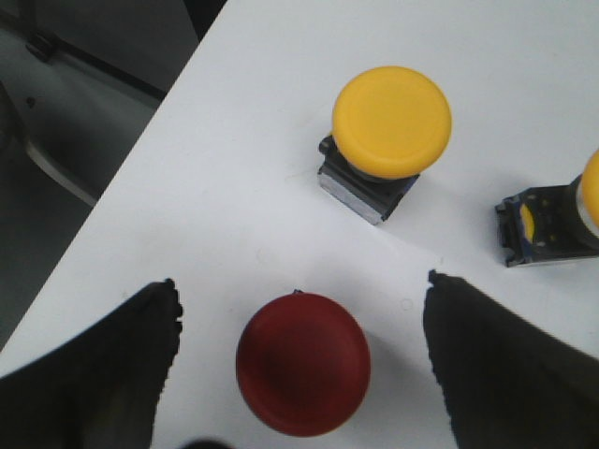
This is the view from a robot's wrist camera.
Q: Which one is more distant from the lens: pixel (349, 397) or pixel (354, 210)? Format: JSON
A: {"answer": "pixel (354, 210)"}
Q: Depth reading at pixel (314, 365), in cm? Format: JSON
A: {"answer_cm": 12.9}
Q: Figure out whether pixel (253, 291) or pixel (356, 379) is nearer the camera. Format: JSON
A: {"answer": "pixel (356, 379)"}
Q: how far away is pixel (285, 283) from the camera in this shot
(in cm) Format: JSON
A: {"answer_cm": 20.8}
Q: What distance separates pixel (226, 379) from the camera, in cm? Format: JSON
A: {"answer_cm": 19.9}
